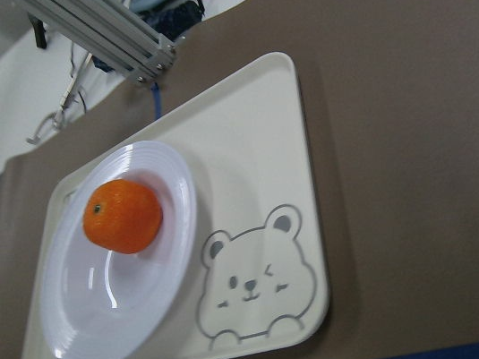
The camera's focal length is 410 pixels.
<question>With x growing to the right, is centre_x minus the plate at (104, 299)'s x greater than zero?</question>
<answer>Yes</answer>
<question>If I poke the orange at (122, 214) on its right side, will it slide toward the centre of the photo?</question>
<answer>No</answer>
